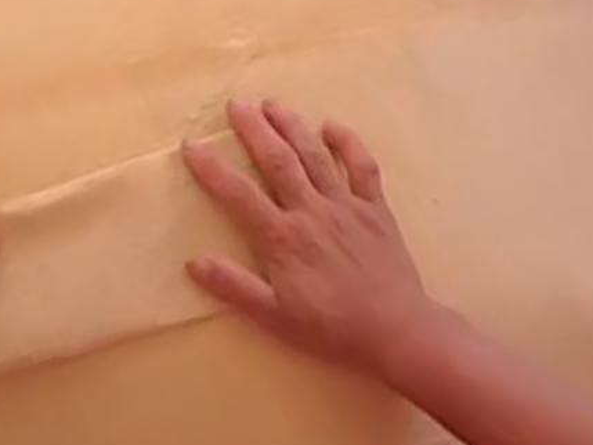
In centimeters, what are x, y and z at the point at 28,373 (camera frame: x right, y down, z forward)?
(-15.2, 8.7, 55.7)

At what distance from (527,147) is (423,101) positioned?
0.253 ft

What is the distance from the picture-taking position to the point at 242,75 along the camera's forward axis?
64.6 centimetres

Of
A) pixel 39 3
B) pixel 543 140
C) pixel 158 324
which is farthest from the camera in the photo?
pixel 543 140

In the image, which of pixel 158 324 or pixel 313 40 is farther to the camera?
pixel 313 40

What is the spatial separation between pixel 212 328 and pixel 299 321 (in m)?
0.049

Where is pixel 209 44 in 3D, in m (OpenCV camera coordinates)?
(-0.057, -0.116, 0.645)

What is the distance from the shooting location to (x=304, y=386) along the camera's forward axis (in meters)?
0.590

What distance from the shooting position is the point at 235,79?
64.5cm

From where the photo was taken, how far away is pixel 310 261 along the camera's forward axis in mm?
586

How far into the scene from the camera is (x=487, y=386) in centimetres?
54.1

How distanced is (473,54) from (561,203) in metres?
0.113

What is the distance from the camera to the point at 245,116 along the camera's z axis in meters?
0.627

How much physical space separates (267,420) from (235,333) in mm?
51

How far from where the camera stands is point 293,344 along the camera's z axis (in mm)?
587

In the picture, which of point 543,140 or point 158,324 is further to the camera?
point 543,140

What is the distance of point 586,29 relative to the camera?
75.5 centimetres

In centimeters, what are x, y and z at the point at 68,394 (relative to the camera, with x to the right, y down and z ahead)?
(-13.0, 9.8, 56.2)

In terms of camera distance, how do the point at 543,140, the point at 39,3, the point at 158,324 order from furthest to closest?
the point at 543,140, the point at 39,3, the point at 158,324

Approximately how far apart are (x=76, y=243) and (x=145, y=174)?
0.059 m

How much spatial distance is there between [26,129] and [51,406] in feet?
0.589

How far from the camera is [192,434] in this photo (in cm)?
57.5

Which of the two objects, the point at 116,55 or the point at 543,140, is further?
the point at 543,140
